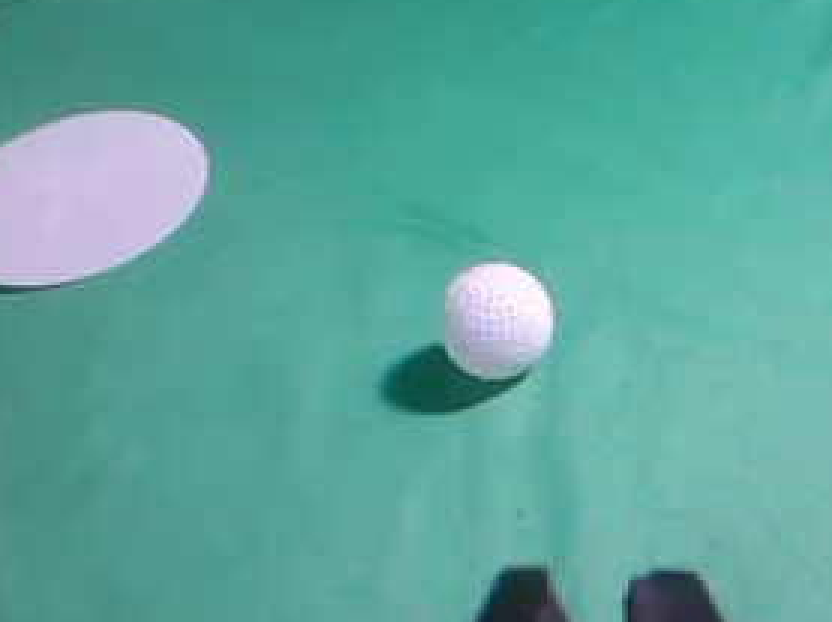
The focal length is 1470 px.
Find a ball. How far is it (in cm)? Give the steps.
Position in the image: (500, 314)
Endpoints: (500, 265), (500, 377)
Apparent span = 377 - 265 = 112 px
True span ~ 3.8 cm
Depth = focal length * true span / apparent span = 1470 * 3.8 / 112 = 49.9 cm
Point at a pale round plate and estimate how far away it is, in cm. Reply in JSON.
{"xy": [85, 193], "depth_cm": 68.4}
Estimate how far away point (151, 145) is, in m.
0.708
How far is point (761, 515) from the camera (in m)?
0.449
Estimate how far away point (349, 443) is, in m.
0.515
